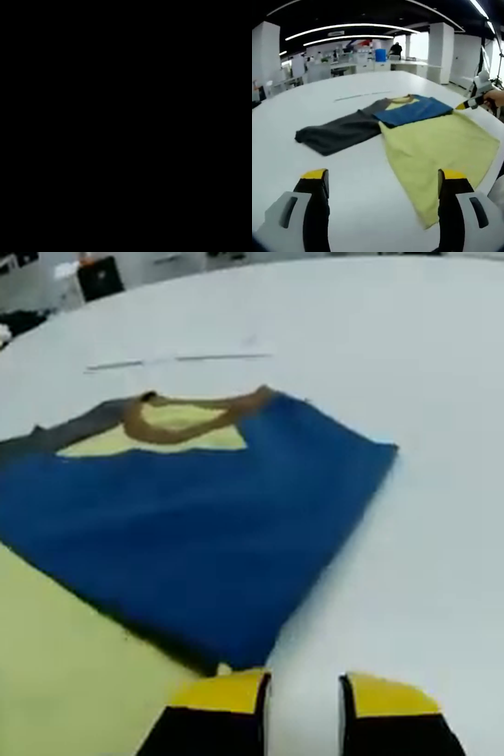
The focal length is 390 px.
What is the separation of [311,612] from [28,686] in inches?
5.58

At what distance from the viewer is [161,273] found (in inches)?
98.76

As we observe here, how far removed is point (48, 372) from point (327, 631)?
61.8 cm

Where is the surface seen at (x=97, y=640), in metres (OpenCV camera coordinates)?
(-0.074, 0.064, 0.168)

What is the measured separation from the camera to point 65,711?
0.467 ft

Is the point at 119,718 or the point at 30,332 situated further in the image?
the point at 30,332

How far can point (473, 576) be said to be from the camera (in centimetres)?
14.7

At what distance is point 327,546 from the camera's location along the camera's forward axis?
169mm

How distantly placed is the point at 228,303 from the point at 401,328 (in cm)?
34.3

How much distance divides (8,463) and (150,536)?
9.10 inches

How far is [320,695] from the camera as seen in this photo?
12.9 centimetres

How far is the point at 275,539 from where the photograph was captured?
0.183 meters

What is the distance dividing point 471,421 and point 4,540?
0.332 m

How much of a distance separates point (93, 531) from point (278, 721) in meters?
0.154

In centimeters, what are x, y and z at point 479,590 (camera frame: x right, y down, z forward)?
(9.3, 3.7, 14.1)

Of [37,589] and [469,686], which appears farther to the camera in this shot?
[37,589]

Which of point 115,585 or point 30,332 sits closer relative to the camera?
point 115,585

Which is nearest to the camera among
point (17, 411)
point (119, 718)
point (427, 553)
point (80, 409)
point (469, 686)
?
point (469, 686)

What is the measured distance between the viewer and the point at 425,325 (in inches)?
14.34

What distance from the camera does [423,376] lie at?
27.8cm

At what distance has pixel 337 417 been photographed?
0.851 ft

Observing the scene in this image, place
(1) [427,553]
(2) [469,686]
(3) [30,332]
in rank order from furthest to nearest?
(3) [30,332] → (1) [427,553] → (2) [469,686]

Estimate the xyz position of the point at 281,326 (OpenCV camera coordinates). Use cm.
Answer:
(3.2, -21.1, 43.4)
